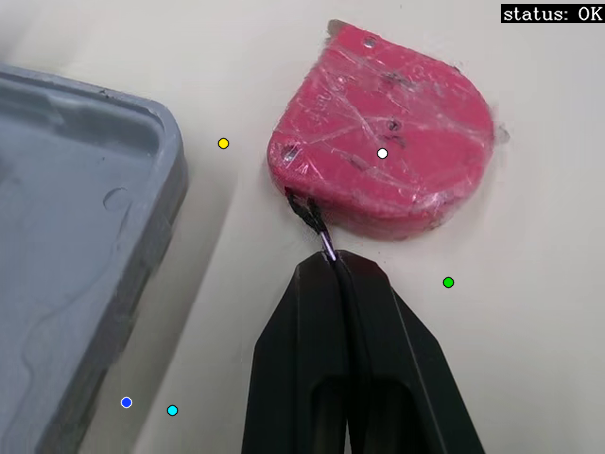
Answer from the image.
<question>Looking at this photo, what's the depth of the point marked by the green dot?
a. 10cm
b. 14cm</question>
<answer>a</answer>
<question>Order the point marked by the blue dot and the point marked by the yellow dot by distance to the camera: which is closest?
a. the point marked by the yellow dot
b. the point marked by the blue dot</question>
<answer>b</answer>
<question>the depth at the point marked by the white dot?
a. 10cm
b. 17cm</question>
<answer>a</answer>
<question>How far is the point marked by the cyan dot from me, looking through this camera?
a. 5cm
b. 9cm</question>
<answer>b</answer>
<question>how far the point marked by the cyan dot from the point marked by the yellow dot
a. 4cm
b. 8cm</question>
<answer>b</answer>
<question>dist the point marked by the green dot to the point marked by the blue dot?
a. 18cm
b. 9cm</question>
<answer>b</answer>
